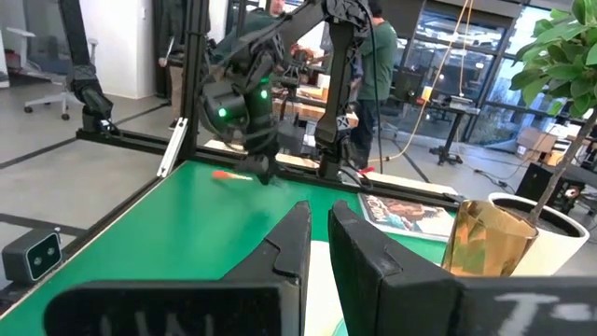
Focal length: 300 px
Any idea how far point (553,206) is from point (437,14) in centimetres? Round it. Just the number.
287

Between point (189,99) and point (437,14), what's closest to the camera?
point (189,99)

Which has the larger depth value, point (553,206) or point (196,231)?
point (553,206)

